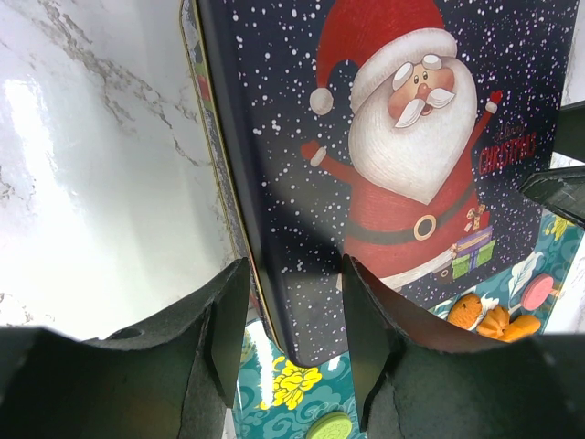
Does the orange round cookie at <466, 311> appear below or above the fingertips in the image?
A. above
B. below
B.
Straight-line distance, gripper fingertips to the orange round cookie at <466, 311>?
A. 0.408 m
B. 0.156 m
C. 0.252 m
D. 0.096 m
C.
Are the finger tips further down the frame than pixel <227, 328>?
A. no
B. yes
A.
